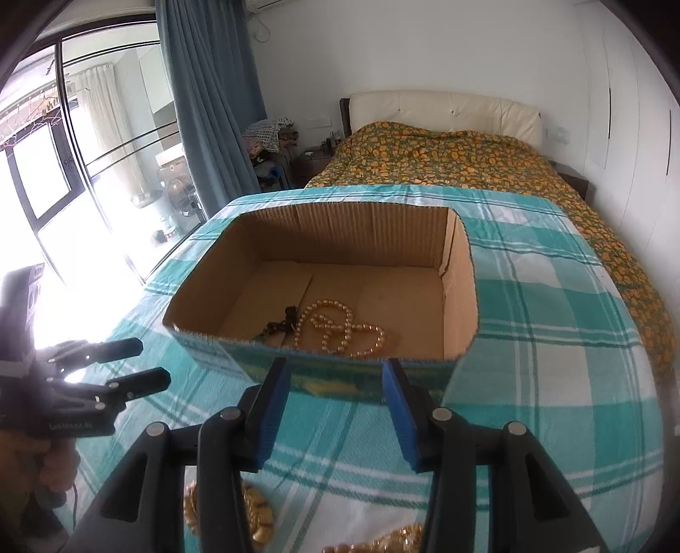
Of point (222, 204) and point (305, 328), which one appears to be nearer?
point (305, 328)

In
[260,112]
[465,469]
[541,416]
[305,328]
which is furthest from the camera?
[260,112]

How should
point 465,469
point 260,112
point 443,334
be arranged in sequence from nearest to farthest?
point 465,469, point 443,334, point 260,112

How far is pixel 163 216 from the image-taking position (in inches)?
91.47

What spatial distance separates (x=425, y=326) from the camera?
266 millimetres

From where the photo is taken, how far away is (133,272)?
131.9 centimetres

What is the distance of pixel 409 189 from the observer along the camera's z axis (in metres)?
0.541

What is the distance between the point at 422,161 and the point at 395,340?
1636mm

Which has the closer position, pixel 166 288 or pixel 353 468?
pixel 353 468

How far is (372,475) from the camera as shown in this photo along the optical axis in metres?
0.172

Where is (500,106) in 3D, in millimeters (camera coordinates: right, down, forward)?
(1298, -1481, 1338)

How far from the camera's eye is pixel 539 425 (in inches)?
6.33

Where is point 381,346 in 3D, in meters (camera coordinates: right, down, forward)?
(0.046, 0.052, 0.256)

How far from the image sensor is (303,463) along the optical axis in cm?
18.9

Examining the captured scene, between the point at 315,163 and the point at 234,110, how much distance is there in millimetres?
922

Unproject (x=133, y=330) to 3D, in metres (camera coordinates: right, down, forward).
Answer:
(-0.347, 0.062, 0.348)

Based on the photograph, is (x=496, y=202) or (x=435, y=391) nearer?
(x=435, y=391)

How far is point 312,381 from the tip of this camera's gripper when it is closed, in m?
0.089

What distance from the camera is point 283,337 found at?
28.6cm

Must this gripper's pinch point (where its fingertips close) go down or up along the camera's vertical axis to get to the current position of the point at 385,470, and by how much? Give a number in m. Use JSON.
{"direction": "down", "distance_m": 0.105}

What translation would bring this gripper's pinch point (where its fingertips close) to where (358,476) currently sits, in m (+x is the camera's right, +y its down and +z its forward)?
(0.017, 0.110, 0.044)

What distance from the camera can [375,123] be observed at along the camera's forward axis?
1.695 meters

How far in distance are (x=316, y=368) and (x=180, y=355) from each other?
222 mm

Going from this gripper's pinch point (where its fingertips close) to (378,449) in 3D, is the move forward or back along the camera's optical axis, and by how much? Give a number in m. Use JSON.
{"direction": "forward", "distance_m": 0.059}

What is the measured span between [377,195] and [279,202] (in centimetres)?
23.8

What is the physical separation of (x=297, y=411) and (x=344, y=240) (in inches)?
8.59

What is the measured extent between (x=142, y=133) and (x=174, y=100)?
1.431 m
